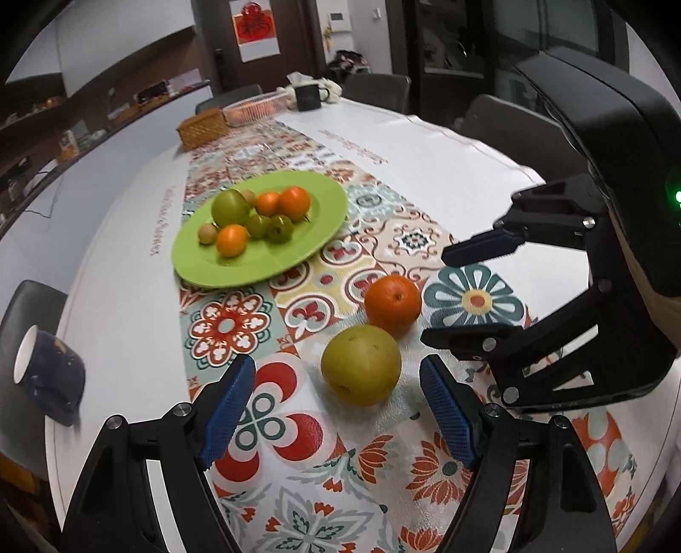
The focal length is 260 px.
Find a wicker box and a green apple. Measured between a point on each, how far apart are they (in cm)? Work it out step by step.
Wicker box: pixel (204, 127), depth ≈ 64.1 cm
Green apple: pixel (360, 360), depth ≈ 13.5 cm
Difference in the image plane ≈ 70.6 cm
Depth difference = 64.1 - 13.5 = 50.6 cm
Straight-line distance = √(difference in the image plane² + depth difference²) = √(70.6² + 50.6²) = 86.9 cm
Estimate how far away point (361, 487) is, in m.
0.127
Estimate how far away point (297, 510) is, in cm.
11.9
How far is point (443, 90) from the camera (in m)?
1.577
